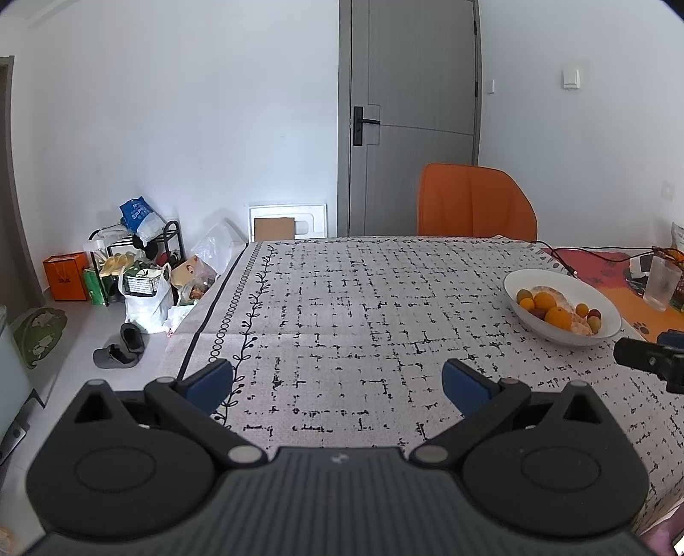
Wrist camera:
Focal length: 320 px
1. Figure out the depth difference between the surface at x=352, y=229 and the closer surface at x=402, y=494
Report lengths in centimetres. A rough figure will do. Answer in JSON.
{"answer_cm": 188}
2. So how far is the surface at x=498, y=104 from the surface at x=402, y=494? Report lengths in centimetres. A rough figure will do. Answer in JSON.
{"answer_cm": 195}
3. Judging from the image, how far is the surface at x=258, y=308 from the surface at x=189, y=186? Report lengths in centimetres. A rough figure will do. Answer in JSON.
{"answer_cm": 165}
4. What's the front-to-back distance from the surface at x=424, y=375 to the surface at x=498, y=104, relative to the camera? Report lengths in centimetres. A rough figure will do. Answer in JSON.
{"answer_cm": 111}
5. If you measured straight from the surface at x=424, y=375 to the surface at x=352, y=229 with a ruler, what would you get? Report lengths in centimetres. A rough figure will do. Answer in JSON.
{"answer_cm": 167}
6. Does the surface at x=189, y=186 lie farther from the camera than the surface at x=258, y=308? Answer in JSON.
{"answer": true}
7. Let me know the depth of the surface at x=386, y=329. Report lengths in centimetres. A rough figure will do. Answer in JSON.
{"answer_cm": 39}
